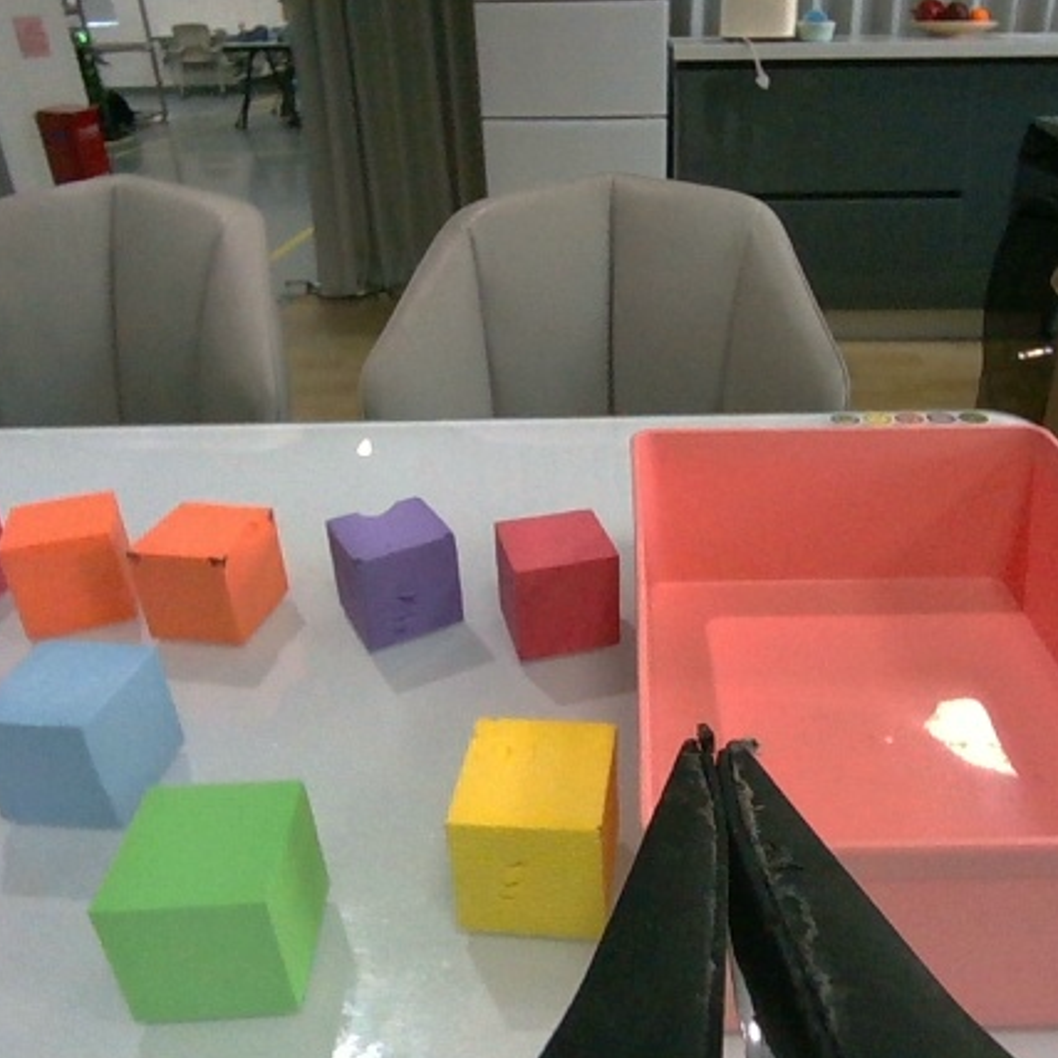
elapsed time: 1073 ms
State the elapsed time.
1073 ms

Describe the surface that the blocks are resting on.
The blocks are on a glossy, pale tabletop.

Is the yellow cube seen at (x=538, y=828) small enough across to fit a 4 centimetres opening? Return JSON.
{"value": false}

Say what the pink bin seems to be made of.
It seems to be made of plastic.

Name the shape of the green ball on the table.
It's a cube, not a ball.

